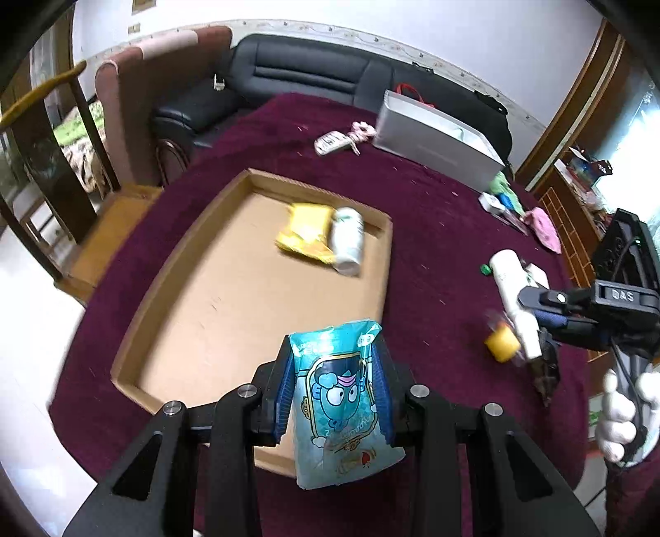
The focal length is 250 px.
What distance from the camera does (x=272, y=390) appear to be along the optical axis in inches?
2.96

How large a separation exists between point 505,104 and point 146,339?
6.642ft

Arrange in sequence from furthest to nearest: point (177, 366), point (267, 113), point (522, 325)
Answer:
point (267, 113), point (177, 366), point (522, 325)

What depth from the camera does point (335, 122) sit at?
0.502 metres

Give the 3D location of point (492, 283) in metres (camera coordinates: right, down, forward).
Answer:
(0.264, 0.008, 0.352)

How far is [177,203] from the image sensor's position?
284 millimetres

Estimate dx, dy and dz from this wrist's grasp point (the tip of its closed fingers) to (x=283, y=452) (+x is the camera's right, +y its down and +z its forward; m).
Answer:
(-0.041, 0.114, 0.049)

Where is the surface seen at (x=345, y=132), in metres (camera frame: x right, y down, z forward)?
(0.030, -0.308, 0.469)

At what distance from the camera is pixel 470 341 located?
0.287 metres

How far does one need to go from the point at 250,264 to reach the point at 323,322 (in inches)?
4.02

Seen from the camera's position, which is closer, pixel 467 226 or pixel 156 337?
pixel 156 337

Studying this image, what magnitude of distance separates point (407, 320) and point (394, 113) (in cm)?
38.4

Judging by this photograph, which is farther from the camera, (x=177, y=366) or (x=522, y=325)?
(x=177, y=366)

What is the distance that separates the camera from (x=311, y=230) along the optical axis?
0.283 m

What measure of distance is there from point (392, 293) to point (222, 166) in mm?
308

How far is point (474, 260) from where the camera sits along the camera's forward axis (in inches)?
14.59

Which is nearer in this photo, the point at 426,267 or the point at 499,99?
the point at 426,267

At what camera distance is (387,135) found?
0.444 m

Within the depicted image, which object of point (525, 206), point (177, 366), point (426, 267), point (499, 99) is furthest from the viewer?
point (499, 99)

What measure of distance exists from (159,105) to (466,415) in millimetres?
1505

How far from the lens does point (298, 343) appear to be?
105 mm

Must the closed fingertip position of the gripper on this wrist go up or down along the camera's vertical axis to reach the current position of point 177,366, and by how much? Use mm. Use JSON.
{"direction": "down", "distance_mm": 47}

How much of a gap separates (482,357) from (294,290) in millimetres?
255

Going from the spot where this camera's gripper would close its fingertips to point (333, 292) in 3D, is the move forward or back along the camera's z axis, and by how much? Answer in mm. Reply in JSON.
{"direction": "forward", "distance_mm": 147}

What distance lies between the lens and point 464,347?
281mm

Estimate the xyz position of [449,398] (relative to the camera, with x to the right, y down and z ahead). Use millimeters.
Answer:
(135, 136, 242)

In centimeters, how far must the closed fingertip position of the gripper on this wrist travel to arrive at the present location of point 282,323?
12.4
